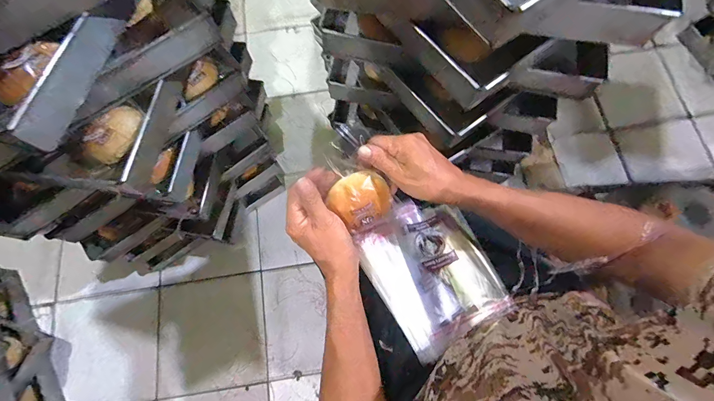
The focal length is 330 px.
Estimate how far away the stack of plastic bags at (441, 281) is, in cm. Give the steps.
Opposite edges: (394, 205), (470, 328)
Physical span ≈ 21.8 cm
Span in the image = √((470 - 394)² + (328 - 205)²) = 145 px
Distance = focal length × physical span / span in the image = 330 × 21.8 / 145 = 49.6 cm
